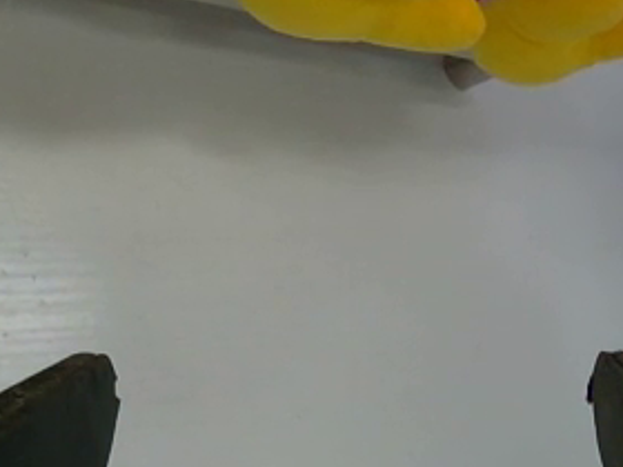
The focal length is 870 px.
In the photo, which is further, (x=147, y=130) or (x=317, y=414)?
(x=317, y=414)

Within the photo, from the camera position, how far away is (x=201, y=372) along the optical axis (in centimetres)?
35.6

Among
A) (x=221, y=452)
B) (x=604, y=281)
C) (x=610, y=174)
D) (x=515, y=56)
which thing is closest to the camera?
(x=221, y=452)

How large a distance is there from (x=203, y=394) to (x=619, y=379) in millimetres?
245

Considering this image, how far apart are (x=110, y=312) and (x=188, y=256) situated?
4.4 centimetres

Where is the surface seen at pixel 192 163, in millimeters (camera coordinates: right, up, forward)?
(-50, 29, 379)

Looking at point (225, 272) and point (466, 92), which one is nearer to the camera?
point (225, 272)

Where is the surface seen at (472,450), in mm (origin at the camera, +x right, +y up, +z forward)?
(86, -116, 456)

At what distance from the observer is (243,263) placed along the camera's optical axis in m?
0.38

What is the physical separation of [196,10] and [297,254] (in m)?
0.12

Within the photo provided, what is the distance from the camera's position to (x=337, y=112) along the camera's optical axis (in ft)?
1.47

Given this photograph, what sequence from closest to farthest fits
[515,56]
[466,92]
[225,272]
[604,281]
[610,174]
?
[225,272], [515,56], [466,92], [604,281], [610,174]

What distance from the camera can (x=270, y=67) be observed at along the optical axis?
1.390ft

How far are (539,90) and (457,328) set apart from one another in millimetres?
204

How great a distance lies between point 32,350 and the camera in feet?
1.02

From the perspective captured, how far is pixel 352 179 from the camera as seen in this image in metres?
0.44

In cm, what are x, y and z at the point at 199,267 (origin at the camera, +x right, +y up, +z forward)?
(-4.6, -1.5, 36.7)

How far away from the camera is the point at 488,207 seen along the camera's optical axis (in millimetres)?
517

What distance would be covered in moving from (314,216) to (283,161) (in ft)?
0.10

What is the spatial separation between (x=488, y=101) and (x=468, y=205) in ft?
0.26

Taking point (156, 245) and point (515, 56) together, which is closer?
point (156, 245)

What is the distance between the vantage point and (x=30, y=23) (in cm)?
34.3

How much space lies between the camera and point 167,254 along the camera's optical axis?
14.14 inches
